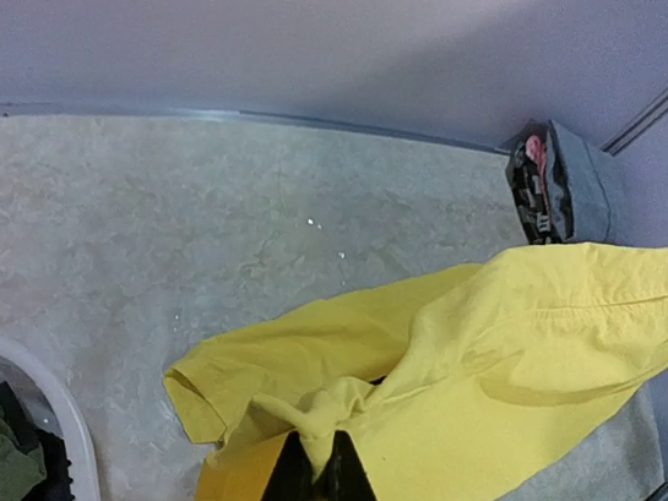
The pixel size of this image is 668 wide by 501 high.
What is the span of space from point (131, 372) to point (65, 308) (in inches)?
3.91

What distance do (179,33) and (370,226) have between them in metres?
0.34

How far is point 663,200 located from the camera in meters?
0.68

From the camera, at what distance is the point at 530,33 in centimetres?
49.2

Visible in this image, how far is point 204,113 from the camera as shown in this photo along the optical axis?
53.5 centimetres

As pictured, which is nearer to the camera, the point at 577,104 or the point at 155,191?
the point at 155,191

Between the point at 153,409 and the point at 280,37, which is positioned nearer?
the point at 153,409

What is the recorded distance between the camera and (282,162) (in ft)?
1.79

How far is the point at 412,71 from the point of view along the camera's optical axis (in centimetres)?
54.5

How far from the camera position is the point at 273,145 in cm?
55.2

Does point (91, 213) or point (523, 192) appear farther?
point (523, 192)

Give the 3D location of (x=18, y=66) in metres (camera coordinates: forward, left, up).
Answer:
(0.392, 0.403, 0.233)

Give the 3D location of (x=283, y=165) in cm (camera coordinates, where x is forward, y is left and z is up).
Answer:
(54.3, 6.6, 11.2)

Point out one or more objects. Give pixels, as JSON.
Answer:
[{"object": "shorts", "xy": [443, 399]}]

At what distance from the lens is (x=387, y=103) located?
600 millimetres

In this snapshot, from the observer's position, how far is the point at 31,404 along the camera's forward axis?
0.28 m

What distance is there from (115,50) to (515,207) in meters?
0.66

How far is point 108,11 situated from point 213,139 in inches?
8.56
